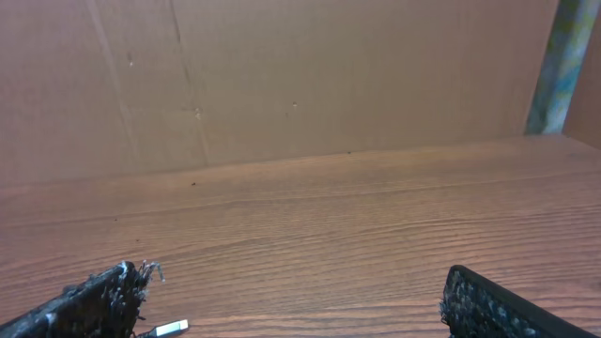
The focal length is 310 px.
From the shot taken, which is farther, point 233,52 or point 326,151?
point 326,151

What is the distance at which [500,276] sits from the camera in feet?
1.021

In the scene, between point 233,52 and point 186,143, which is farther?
point 186,143

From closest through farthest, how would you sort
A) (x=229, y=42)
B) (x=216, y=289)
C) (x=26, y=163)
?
(x=216, y=289) → (x=229, y=42) → (x=26, y=163)

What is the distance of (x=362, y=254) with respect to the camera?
1.183 ft

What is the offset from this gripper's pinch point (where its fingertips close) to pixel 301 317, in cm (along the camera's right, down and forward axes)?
(0.4, 11.0, 19.7)

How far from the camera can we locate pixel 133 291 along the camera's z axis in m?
0.089

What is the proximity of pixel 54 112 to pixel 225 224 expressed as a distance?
44.2cm

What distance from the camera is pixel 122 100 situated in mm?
585

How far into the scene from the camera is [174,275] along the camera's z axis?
36.0cm

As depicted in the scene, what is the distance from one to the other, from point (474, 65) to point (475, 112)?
9.3cm

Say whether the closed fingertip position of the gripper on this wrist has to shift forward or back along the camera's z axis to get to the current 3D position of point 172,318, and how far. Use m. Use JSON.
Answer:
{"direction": "forward", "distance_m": 0.210}

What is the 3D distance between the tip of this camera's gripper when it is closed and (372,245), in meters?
0.300

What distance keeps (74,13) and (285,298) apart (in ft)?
1.923

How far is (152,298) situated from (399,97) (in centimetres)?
52.6

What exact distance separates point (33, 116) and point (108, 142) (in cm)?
14.4

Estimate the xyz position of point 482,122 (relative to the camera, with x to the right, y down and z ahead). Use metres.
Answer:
(0.378, -0.092, 0.620)

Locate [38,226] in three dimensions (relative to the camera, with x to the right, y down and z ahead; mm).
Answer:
(-421, 96, 489)

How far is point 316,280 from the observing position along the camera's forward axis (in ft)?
1.091

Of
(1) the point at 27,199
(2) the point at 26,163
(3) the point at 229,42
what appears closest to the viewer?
(3) the point at 229,42

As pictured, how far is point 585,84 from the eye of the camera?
1.852 ft

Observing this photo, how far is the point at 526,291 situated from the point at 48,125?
808 mm

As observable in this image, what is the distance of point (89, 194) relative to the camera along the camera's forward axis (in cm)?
57.7

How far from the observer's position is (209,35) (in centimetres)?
54.2

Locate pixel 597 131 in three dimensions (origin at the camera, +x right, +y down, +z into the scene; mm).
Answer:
(544, -64, 549)

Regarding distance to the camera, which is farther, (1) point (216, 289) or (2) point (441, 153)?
(2) point (441, 153)

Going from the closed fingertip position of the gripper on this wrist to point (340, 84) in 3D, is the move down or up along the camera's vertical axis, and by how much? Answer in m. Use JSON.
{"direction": "up", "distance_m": 0.194}
